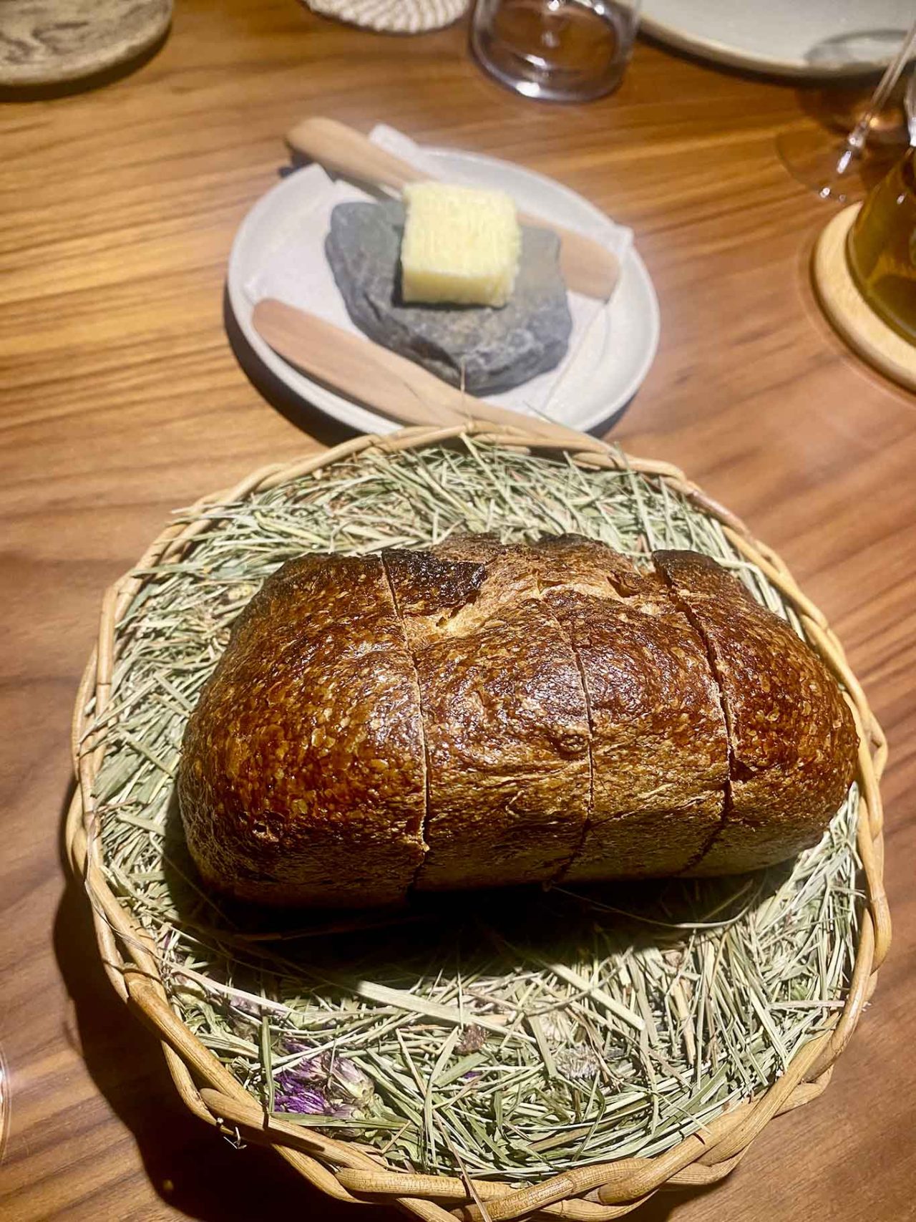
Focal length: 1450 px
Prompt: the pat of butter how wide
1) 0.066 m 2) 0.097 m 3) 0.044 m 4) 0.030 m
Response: 3

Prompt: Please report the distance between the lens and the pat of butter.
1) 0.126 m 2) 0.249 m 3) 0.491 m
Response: 3

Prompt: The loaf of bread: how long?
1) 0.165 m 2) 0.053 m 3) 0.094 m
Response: 1

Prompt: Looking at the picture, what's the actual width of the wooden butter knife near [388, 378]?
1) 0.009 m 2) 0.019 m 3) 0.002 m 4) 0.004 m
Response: 2

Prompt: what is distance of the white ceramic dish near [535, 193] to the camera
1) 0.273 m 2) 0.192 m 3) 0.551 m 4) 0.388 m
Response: 3

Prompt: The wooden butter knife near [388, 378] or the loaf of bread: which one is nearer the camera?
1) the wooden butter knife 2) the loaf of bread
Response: 2

